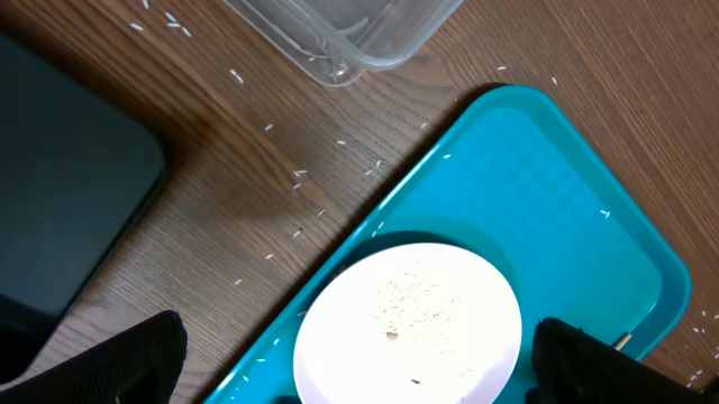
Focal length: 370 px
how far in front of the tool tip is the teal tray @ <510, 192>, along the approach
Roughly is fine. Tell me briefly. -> Around 0.20 m forward.
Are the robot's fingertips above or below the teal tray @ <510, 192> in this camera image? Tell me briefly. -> The robot's fingertips appear below the teal tray @ <510, 192> in the camera image.
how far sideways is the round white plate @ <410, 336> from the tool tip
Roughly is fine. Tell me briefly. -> Approximately 0.04 m to the right.
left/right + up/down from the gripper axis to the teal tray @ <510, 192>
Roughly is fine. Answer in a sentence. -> The gripper should go 0.12 m to the right and 0.05 m down.
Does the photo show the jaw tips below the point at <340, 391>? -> No.
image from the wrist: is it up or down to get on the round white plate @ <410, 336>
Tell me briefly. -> In the picture, down.
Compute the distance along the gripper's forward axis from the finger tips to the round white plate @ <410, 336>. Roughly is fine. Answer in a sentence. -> I'd say 0.15 m.
